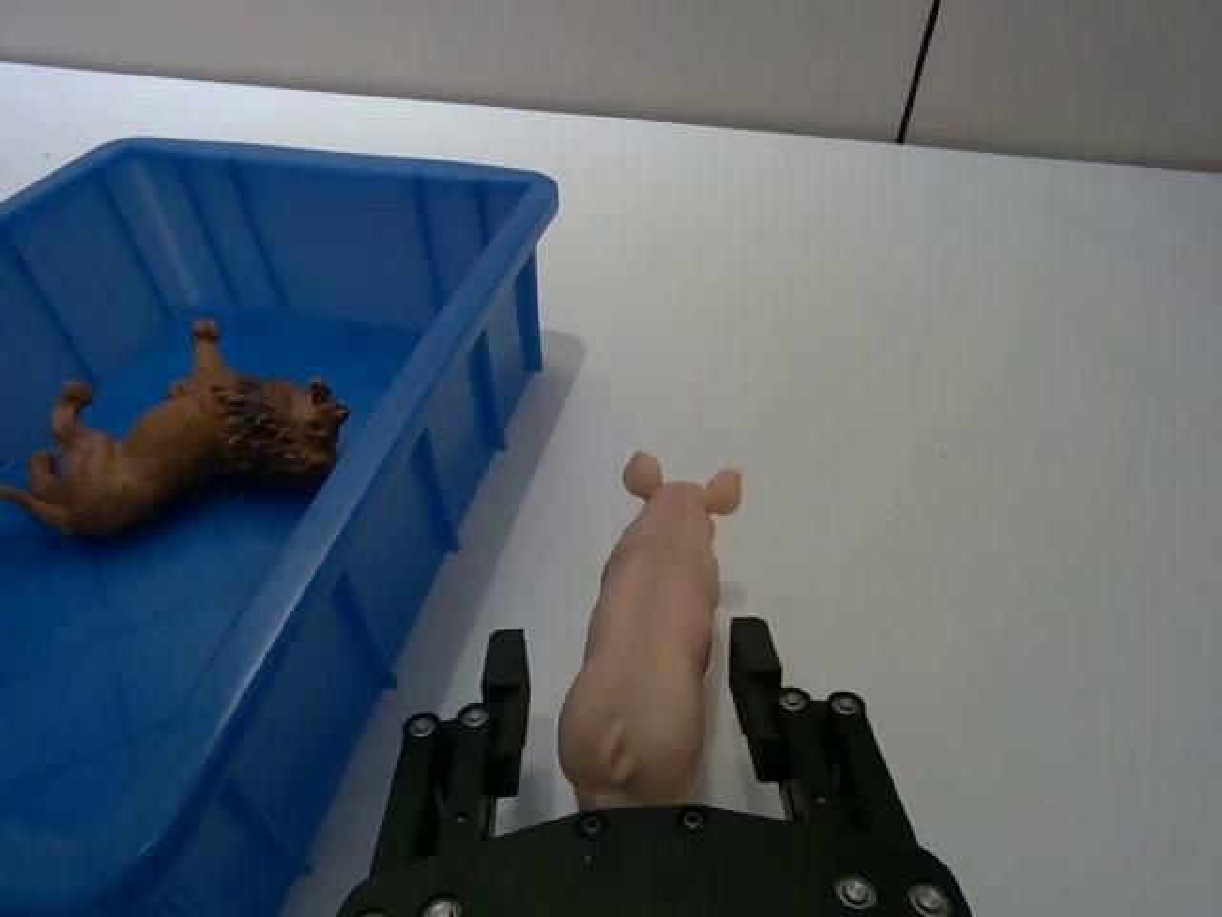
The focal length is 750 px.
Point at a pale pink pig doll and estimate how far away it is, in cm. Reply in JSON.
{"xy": [648, 640], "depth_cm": 15.5}
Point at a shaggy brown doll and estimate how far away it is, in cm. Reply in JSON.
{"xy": [184, 451], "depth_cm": 23.7}
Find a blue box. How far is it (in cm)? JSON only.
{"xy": [308, 161], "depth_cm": 27.0}
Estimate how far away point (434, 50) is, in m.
0.494
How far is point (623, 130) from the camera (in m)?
0.468
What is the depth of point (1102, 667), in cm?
21.0
